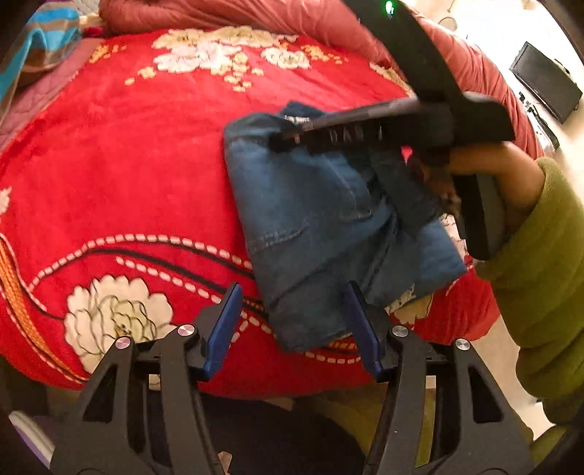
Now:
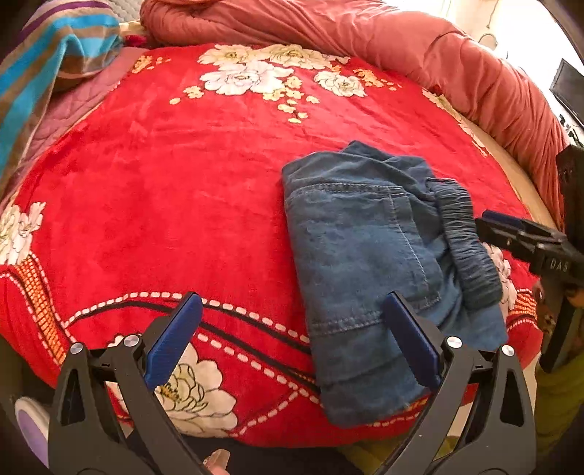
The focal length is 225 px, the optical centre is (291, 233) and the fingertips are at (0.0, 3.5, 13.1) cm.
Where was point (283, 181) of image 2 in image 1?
[224, 137]
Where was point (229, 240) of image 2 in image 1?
[178, 186]
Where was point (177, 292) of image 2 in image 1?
[129, 233]
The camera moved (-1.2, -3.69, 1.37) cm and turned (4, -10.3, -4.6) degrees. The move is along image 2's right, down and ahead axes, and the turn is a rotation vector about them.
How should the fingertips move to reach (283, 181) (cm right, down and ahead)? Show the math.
Same point in image 1: (224, 137)
Lens distortion: too large to triangulate
Estimated depth ≈ 18.7 cm
Right of the camera = (x - centre x) · depth / focal length = (283 - 291) · 18.7 / 225 = -0.7 cm
Down from the camera = (y - centre y) · depth / focal length = (181 - 233) · 18.7 / 225 = -4.3 cm
From the fingertips = (right, down, depth) - fingertips = (-0.7, -4.3, 18.7) - (0.0, 3.5, 13.1) = (-0.7, -7.8, 5.6) cm
Would the fingertips close on that exact spot? no
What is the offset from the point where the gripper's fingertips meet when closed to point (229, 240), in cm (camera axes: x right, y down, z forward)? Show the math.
Same point in image 1: (178, 186)
Lens distortion: too large to triangulate
Estimated depth ≈ 16.1 cm
Right of the camera = (x - centre x) · depth / focal length = (229 - 291) · 16.1 / 225 = -4.4 cm
Down from the camera = (y - centre y) · depth / focal length = (240 - 233) · 16.1 / 225 = 0.5 cm
From the fingertips = (right, down, depth) - fingertips = (-4.4, 0.5, 16.1) - (0.0, 3.5, 13.1) = (-4.4, -3.0, 3.0) cm
Would the fingertips close on that exact spot? no
